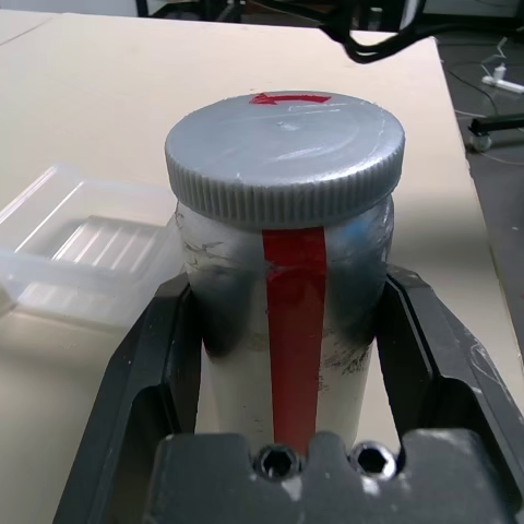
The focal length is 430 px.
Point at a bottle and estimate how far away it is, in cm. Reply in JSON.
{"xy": [284, 235], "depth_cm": 8.2}
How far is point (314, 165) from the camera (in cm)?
8.0
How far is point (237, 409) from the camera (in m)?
0.119
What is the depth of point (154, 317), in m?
0.098
